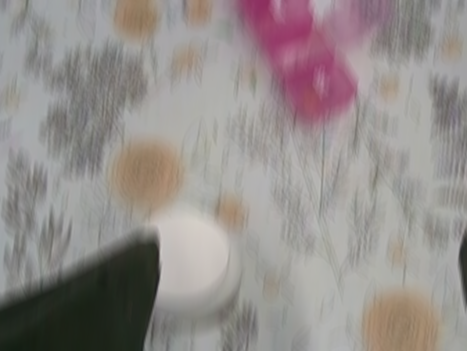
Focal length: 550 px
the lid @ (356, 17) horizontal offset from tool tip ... 3 cm to the right
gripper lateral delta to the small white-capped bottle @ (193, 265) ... 5 cm to the left
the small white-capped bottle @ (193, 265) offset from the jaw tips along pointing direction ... 3 cm
